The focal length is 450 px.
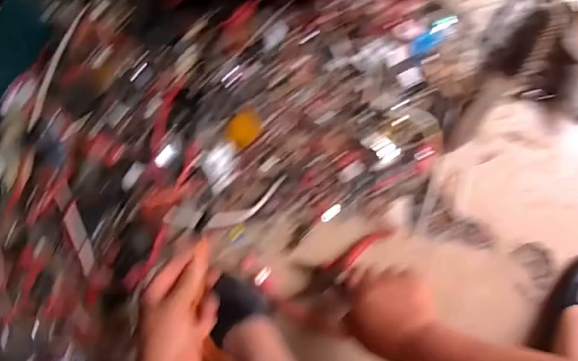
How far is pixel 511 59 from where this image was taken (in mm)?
510

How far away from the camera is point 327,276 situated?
0.526 metres

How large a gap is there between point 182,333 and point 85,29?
39.7cm

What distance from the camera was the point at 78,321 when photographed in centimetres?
53.8

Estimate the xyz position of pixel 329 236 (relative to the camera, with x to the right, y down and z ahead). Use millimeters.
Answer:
(48, 66, 533)

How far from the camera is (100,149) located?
0.521 m

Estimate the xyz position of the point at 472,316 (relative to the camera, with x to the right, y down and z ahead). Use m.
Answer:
(0.228, 0.172, 0.519)

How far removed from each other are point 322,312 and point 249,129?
0.230 m

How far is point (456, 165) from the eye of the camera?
53.0cm

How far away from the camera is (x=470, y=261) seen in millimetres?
530

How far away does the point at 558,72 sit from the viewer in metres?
0.501

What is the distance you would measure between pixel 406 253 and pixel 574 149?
277 millimetres

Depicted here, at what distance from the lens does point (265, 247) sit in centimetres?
54.4

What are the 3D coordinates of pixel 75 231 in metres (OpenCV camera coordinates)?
(-0.281, 0.054, 0.536)

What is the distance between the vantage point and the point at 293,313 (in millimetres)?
535
